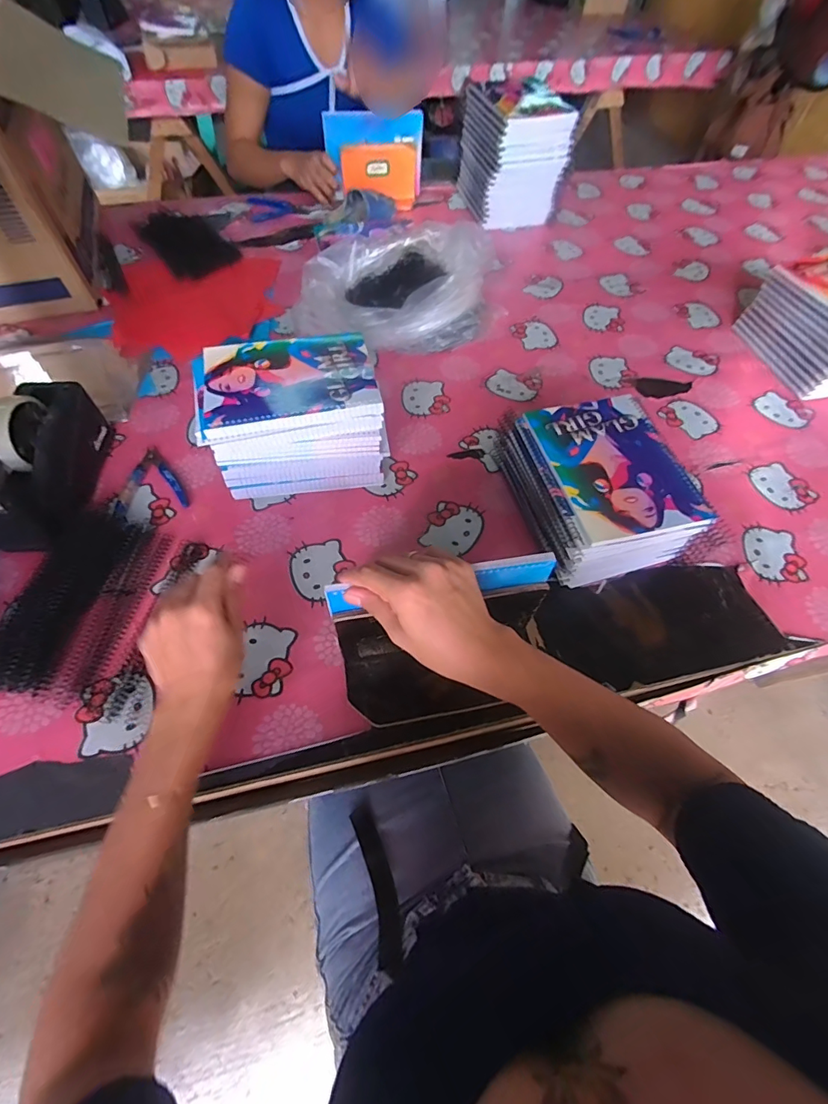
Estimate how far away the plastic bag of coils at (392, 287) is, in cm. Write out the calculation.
Opposite edges: (291, 310), (484, 310)
Actual size ~ 32.1 cm
Size in the image = 484 - 291 = 193 px
Focal length ~ 460 px
Distance = focal length * actual size / size in the image = 460 * 32.1 / 193 = 76.5 cm
